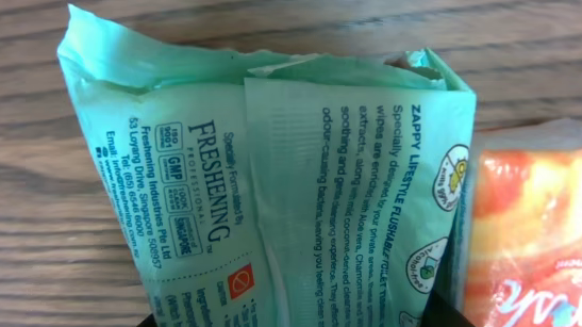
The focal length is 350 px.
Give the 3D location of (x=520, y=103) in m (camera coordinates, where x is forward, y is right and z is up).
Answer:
(0.087, 0.059, 0.015)

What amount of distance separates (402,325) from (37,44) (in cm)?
10.7

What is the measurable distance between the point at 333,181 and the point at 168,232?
0.100 ft

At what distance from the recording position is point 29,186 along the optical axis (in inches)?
3.73

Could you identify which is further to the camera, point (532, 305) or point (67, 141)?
point (67, 141)

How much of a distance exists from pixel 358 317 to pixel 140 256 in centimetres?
4.4

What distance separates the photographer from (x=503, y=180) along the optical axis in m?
0.066

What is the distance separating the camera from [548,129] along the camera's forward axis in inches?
3.12

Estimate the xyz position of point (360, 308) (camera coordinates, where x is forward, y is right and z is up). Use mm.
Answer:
(69, 14, -30)

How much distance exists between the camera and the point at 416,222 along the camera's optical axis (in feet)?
0.208

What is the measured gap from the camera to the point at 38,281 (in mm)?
102

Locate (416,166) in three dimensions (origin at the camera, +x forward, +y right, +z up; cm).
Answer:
(6.0, 2.2, -0.1)

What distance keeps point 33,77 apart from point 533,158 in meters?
0.116

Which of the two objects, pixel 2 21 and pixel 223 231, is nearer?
pixel 223 231

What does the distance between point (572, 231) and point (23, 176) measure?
0.132 m

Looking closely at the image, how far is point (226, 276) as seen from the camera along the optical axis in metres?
0.065

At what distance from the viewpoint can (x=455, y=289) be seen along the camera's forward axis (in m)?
0.072

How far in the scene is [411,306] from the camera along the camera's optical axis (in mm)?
67

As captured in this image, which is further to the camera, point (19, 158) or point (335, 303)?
point (19, 158)

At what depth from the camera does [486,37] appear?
0.084 metres

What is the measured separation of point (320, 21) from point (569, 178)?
6.3 centimetres
